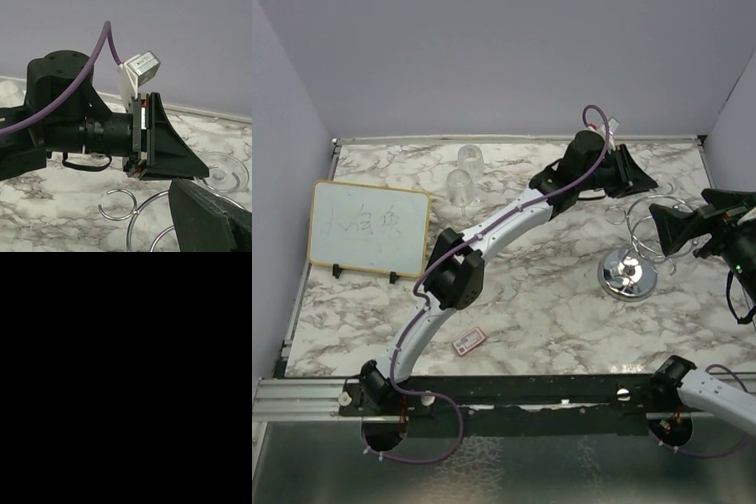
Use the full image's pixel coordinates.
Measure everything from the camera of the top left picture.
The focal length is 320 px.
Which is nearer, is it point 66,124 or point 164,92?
point 66,124

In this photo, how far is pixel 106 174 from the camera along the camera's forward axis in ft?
2.338

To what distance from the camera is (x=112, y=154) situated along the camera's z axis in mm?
380

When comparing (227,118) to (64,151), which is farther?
(227,118)

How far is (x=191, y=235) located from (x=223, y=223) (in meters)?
0.029

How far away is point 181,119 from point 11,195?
0.453 meters

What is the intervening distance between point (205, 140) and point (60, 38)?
44.2cm

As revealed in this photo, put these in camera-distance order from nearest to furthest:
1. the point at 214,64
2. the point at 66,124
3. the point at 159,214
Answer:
1. the point at 66,124
2. the point at 159,214
3. the point at 214,64

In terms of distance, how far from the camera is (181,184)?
13.6 centimetres

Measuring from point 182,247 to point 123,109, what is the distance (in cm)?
74.1

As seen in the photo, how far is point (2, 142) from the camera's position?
13.16 inches

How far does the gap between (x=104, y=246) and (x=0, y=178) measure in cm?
31.0

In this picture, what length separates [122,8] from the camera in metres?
0.732

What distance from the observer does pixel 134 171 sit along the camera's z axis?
1.309ft

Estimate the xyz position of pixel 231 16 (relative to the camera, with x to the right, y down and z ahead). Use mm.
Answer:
(209, -219, 687)

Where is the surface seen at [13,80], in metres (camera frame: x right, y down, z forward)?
(-0.346, -0.140, 0.967)

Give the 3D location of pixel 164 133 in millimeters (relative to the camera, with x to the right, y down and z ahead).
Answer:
(46, 10, 399)

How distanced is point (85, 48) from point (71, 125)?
522 mm

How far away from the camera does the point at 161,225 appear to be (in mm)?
626

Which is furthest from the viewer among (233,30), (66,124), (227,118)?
(227,118)

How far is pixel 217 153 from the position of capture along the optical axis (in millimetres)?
755

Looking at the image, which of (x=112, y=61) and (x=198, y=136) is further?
(x=112, y=61)

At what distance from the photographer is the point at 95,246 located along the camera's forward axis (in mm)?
594
